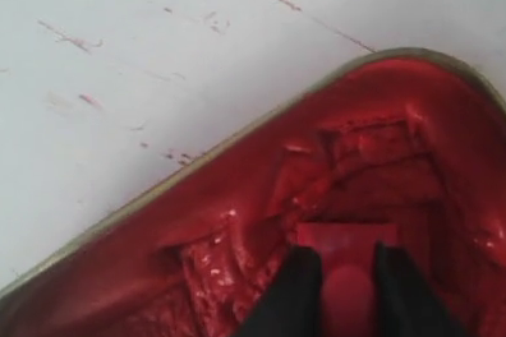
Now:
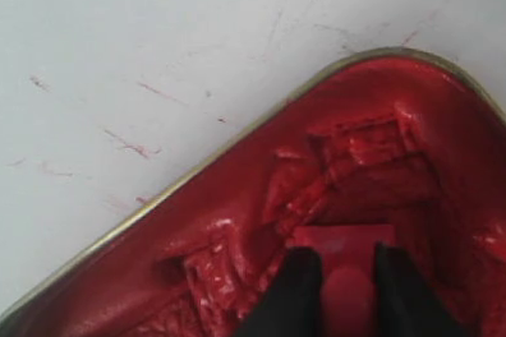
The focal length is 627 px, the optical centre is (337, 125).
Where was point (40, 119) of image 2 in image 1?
out of view
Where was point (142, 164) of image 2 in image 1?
[82, 59]
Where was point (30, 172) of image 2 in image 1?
out of view
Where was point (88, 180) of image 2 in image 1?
[24, 78]
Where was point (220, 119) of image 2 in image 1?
[166, 9]
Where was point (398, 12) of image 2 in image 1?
out of view
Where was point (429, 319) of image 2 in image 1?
on the gripper
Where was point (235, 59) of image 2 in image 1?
out of view
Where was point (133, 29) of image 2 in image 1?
out of view
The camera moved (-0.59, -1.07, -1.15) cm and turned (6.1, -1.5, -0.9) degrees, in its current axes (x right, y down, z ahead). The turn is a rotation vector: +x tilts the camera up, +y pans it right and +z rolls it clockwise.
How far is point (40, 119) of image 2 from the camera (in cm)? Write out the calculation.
Match in image 1: out of view, so can't triangulate
Depth: about 16.7 cm
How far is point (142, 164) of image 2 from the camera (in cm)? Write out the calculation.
Match in image 1: (82, 59)
Lens distortion: small
Corrected for the turn = (82, 59) rotated by (-6.1, 1.5, 0.9) degrees = (103, 123)
Disparity in y = 123 - 164 = -41 px
Pixels from centre = 123 - 125 = -2 px
Depth = (focal length * move down - pixels from centre * move ahead) / disparity = (627 * (-1.07) - (-2) * (-1.15)) / (-41) = (-670.89 - 2.3) / (-41) = -673.19 / (-41) = 16.4 cm
